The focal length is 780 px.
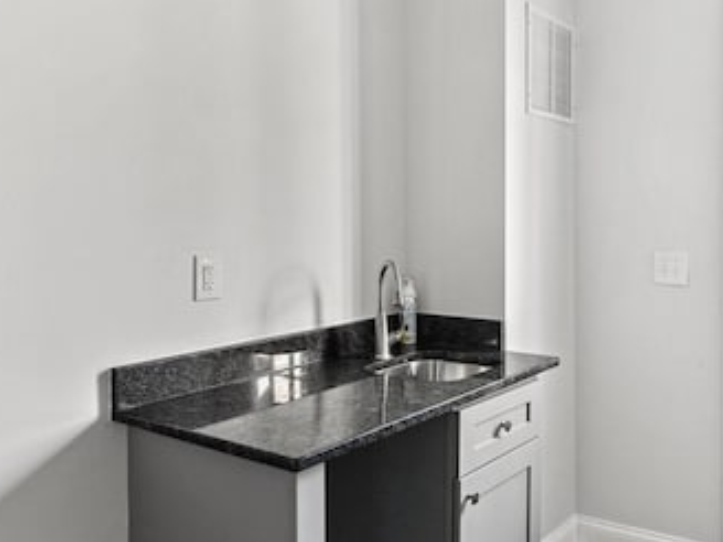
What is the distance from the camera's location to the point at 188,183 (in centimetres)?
209

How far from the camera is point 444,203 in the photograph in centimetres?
267

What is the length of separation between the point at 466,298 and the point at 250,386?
2.70 ft

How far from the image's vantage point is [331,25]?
8.19ft

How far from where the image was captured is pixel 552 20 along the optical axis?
2752 millimetres

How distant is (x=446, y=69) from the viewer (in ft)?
8.72

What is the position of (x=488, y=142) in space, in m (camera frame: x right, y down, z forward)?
(0.42, -0.43, 2.55)

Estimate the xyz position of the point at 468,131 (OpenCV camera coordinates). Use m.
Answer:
(0.36, -0.47, 2.60)

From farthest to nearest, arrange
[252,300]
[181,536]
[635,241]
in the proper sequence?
1. [635,241]
2. [252,300]
3. [181,536]

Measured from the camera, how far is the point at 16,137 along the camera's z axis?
1.76 meters

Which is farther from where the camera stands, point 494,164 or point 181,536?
point 494,164

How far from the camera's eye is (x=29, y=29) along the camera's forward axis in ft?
5.85

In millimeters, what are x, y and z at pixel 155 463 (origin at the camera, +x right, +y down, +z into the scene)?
(-465, 448, 1897)

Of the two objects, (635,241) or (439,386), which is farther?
(635,241)

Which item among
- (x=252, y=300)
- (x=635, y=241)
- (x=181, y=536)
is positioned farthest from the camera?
(x=635, y=241)

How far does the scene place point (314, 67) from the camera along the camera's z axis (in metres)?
2.44

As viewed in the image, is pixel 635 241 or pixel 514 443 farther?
pixel 635 241

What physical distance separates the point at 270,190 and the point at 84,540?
1011 millimetres

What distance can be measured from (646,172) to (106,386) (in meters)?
1.93

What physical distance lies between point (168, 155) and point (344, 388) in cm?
74

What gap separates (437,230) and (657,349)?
0.94 metres

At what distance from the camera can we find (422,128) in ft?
8.94

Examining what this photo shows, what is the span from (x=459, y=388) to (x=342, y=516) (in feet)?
1.68
